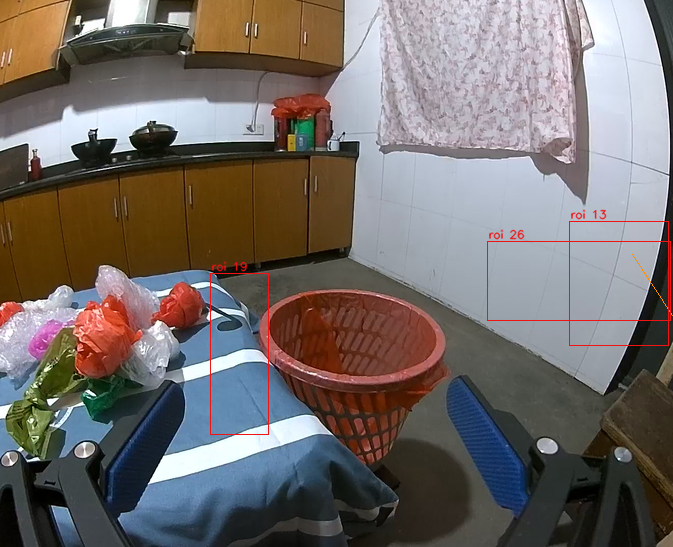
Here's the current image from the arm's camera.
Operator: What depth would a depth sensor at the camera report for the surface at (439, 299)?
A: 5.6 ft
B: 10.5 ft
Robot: A
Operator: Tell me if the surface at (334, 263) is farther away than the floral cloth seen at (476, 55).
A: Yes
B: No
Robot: A
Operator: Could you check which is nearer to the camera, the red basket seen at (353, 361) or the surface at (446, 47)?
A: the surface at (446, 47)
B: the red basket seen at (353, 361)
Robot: B
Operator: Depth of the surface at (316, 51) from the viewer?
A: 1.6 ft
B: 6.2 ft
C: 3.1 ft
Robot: B
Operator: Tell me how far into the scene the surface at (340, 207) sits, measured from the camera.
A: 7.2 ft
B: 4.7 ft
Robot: A
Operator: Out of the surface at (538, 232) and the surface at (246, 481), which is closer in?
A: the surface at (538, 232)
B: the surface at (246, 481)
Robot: B
